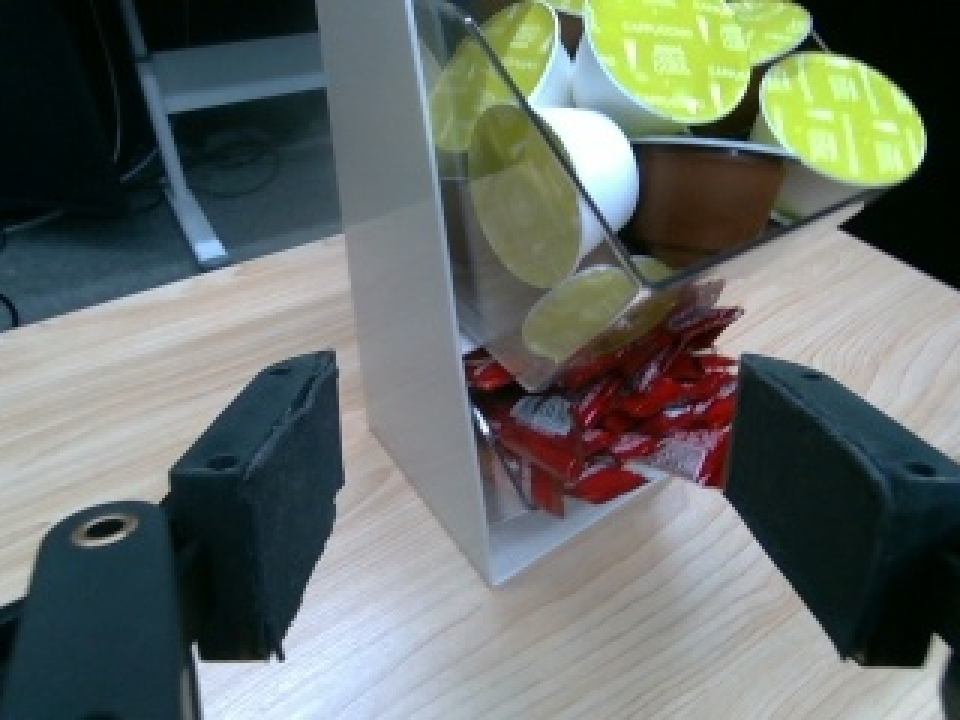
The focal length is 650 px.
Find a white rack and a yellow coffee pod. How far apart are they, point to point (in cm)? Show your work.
White rack: pixel (208, 76), depth ~ 165.4 cm
Yellow coffee pod: pixel (838, 118), depth ~ 19.8 cm
Gap in the image plane ~ 102.0 cm
Depth gap = 165.4 - 19.8 = 145.6 cm
Distance = sqrt(gap in the image plane**2 + depth gap**2) = sqrt(102.0**2 + 145.6**2) = 177.8 cm
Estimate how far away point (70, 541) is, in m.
0.064
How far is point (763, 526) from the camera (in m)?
0.091
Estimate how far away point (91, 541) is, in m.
0.065
